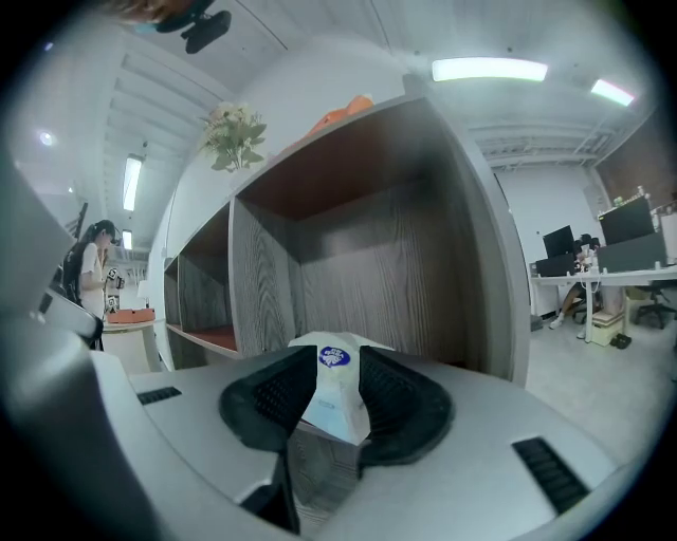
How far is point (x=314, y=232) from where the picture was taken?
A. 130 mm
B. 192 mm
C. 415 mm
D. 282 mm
D

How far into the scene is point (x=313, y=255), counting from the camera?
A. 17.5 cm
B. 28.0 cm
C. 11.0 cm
B

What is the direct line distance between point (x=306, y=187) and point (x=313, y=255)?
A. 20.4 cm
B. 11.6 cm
B

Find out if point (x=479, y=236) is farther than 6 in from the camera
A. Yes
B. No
B

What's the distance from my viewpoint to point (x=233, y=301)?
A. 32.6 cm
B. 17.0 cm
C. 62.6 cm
B

